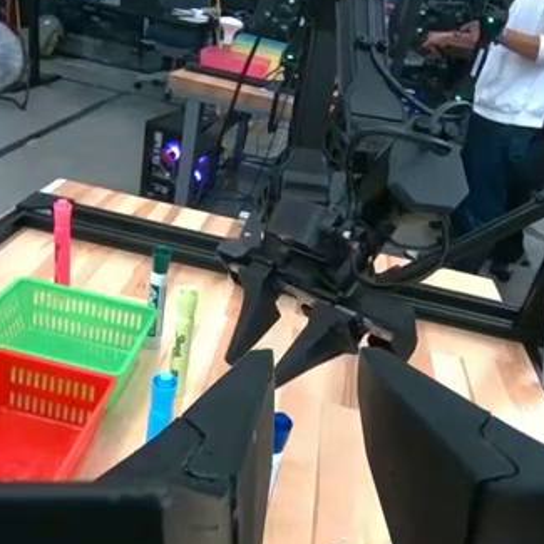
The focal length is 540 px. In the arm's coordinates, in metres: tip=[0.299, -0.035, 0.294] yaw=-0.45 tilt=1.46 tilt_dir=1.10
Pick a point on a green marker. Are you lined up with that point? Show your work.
Green marker: at (188, 293)
Where the gripper would land, going straight down: below the image
Gap right in the image: about -0.060 m
Gap up in the image: about 0.338 m
Image right, in the arm's axes = (cos(yaw), sin(yaw)) = (cos(-0.45), sin(-0.45)) = (0.900, -0.435)
Image up, in the arm's axes = (-sin(yaw), cos(yaw)) = (0.435, 0.900)
Move = gap right * image right + gap up * image up = -0.060 * (0.900, -0.435) + 0.338 * (0.435, 0.900) = (0.093, 0.330) m
Target = tip + move = (0.299, -0.035) + (0.093, 0.330) = (0.392, 0.295) m
Length of the move = sqrt(0.093^2 + 0.330^2) = 0.343 m
Lined up (within 0.02 m)? 0.343 >= 0.02, so no
